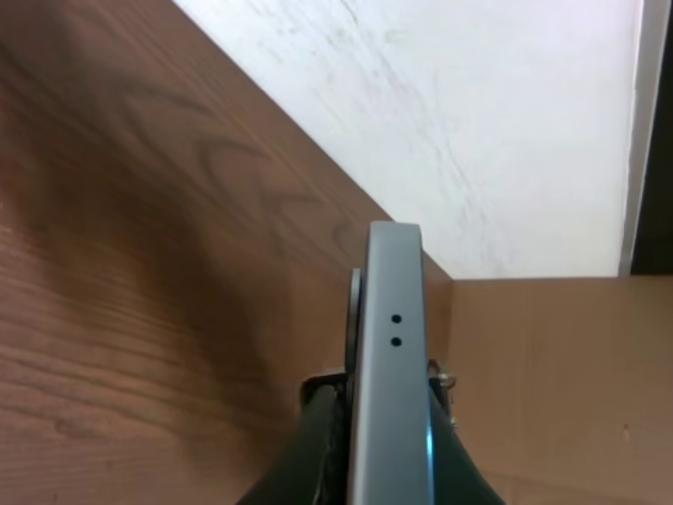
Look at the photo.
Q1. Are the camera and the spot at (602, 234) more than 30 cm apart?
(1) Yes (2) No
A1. 1

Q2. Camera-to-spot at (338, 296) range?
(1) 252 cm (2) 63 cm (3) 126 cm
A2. 2

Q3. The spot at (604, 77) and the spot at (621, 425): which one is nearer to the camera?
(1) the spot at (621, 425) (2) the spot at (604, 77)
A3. 2

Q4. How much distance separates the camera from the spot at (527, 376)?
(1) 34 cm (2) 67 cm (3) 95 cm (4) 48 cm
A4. 3

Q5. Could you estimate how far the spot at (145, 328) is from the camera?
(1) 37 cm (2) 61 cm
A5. 1

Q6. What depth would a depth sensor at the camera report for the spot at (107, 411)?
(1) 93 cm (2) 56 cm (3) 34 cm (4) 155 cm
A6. 3

